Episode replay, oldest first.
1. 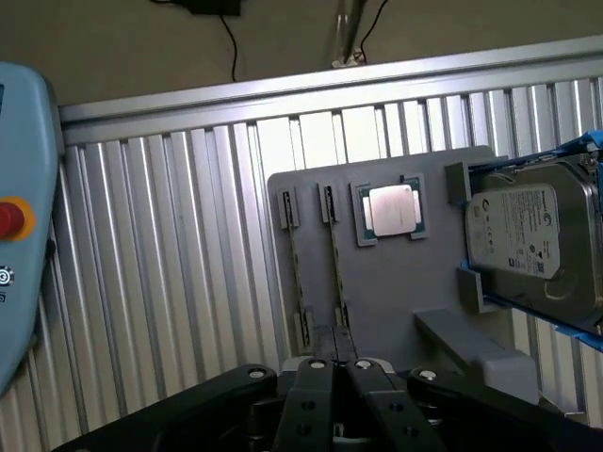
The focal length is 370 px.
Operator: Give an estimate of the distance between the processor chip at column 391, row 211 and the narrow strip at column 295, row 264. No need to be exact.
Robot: ~0.10 metres
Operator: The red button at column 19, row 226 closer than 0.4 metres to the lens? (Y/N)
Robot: Y
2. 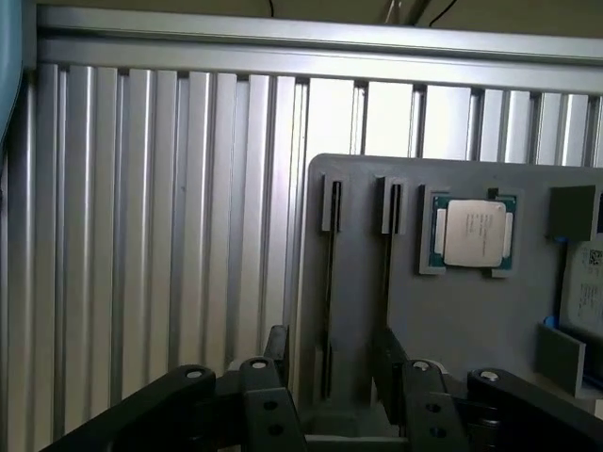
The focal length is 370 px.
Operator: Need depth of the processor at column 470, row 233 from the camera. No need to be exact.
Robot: ~0.23 metres
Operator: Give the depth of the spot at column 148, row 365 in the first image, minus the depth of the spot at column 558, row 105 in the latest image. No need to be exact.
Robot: 0.10 metres
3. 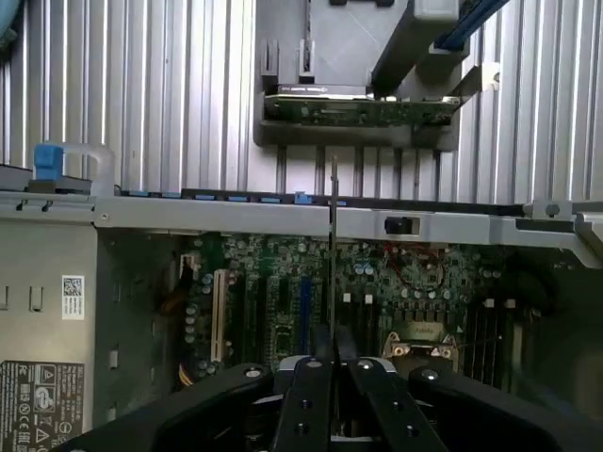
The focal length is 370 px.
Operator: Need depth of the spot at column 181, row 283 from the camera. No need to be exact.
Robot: ~0.30 metres
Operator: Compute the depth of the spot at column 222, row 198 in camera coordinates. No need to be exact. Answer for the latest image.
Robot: ~0.36 metres
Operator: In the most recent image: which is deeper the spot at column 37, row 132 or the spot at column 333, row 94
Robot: the spot at column 37, row 132
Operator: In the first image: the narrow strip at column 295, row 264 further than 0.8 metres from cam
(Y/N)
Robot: N
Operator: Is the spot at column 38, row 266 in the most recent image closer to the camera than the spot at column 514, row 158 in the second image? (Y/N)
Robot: Y
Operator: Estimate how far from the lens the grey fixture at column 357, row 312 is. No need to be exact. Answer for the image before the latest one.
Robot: ~0.25 metres
